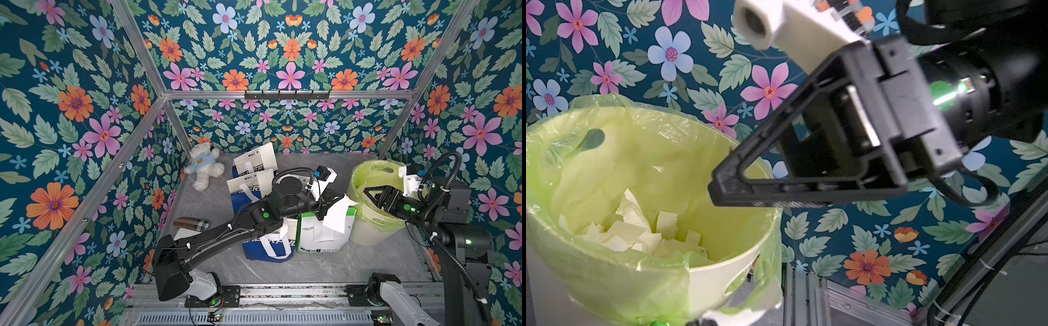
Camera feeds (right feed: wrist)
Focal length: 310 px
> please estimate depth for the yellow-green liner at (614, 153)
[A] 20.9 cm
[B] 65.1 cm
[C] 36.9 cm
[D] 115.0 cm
[C] 36.9 cm
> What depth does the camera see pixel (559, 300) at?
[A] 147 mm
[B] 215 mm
[B] 215 mm
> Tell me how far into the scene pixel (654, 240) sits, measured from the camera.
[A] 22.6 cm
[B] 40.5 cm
[B] 40.5 cm
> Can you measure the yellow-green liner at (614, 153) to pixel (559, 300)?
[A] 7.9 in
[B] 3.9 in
[A] 7.9 in
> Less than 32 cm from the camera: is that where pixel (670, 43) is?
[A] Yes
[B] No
[B] No
